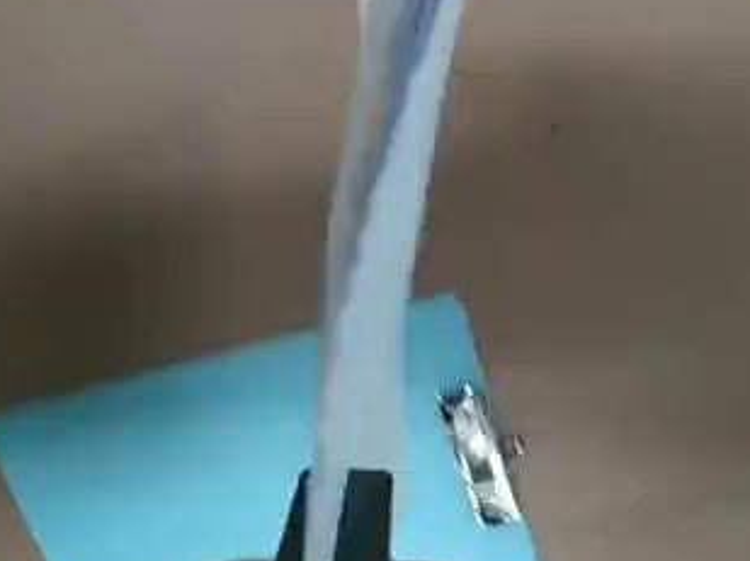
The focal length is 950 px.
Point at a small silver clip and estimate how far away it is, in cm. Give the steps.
Position in the image: (484, 450)
Edges: (460, 462), (520, 441)
Apparent size = sqrt((520 - 460)^2 + (462 - 441)^2) = 64 px
Real size ≈ 3.9 cm
Depth = focal length * real size / apparent size = 950 * 3.9 / 64 = 57.9 cm
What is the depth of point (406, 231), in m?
0.138
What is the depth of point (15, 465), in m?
0.592
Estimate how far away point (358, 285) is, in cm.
13.0
